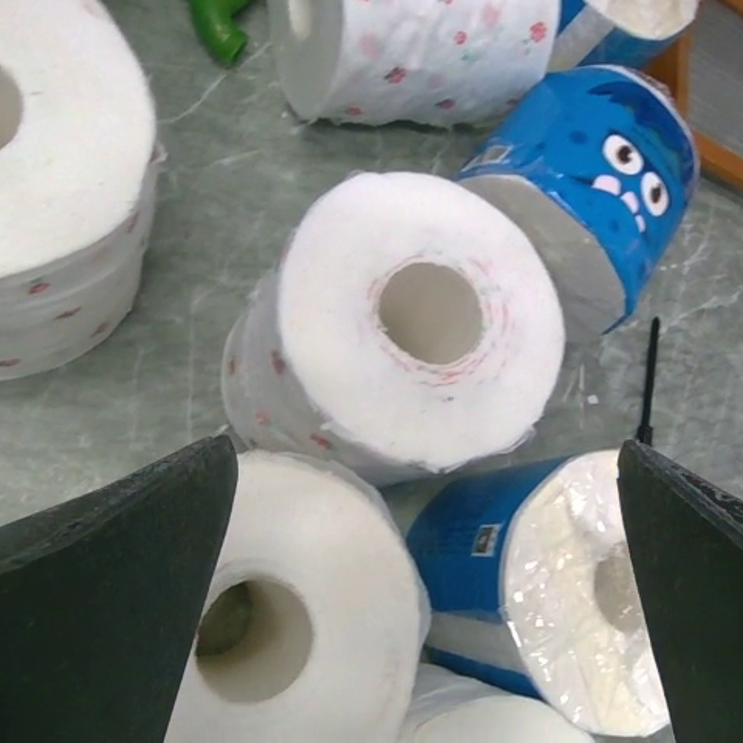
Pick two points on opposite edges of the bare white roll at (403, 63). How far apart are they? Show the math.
Actual size: about 14.0 cm
Endpoints: (276, 63), (547, 63)
Size in the image = 547 - 276 = 271 px
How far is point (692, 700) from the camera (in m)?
0.105
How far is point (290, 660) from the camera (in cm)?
20.6
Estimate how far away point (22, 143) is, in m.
0.186
